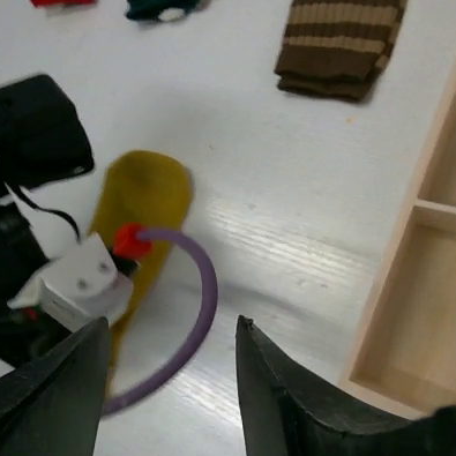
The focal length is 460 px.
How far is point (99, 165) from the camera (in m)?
0.424
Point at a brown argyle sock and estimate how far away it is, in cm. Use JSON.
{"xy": [337, 40], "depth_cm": 32.3}
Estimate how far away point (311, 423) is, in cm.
6.8
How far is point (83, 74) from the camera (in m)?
0.454
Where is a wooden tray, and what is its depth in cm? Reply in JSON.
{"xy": [453, 331], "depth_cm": 26.9}
